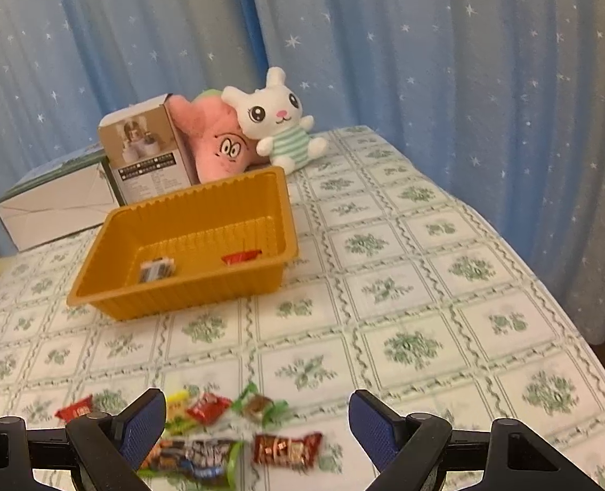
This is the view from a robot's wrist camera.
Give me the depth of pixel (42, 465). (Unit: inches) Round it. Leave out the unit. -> 3
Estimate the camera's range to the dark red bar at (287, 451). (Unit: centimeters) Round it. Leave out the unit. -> 26
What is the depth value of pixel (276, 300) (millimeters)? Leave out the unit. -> 425
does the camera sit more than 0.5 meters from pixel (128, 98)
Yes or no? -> Yes.
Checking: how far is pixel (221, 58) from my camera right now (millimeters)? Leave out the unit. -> 767
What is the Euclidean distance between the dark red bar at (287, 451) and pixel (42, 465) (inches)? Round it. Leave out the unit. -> 9
